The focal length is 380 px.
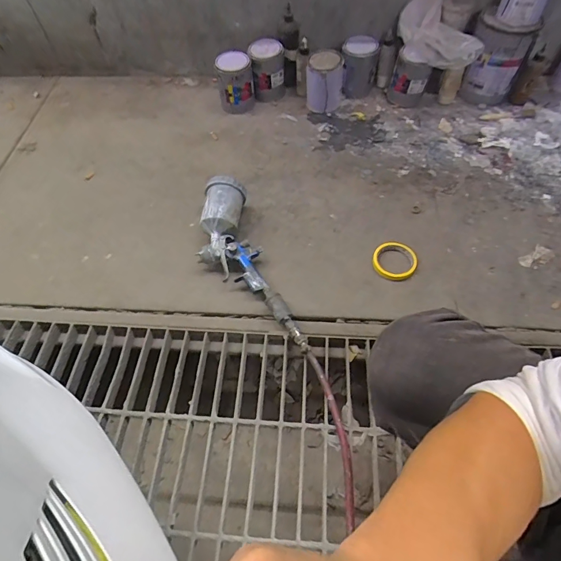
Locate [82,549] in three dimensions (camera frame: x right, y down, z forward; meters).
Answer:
(-0.142, 0.194, 0.272)

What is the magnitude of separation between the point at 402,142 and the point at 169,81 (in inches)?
30.63

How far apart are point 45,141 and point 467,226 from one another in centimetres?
120.9

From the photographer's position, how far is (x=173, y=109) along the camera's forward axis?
4.030ft

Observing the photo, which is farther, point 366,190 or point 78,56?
point 78,56

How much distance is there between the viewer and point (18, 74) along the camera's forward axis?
130.3 cm

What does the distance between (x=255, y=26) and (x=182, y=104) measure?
0.324 m

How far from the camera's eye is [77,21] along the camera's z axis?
114.3cm

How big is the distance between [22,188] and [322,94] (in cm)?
89.6

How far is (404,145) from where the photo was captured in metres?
1.060

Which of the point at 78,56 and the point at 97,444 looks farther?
the point at 78,56

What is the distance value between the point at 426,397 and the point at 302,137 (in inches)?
35.06

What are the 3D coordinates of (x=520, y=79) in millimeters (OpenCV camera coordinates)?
(683, -571, 1075)

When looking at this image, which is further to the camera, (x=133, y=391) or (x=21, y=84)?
(x=21, y=84)

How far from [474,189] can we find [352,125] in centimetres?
39.8

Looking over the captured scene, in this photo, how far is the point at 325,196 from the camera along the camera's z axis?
0.941 metres

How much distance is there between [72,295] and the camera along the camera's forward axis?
0.843m

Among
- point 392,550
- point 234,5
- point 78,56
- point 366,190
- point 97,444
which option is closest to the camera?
point 392,550

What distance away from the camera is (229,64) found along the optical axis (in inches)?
43.32

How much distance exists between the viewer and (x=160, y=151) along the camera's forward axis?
3.522 ft

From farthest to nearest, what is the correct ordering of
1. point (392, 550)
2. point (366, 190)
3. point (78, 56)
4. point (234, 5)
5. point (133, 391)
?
1. point (78, 56)
2. point (234, 5)
3. point (366, 190)
4. point (133, 391)
5. point (392, 550)

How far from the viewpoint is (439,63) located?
3.278 feet

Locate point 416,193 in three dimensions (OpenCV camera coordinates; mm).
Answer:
(347, -223, 966)
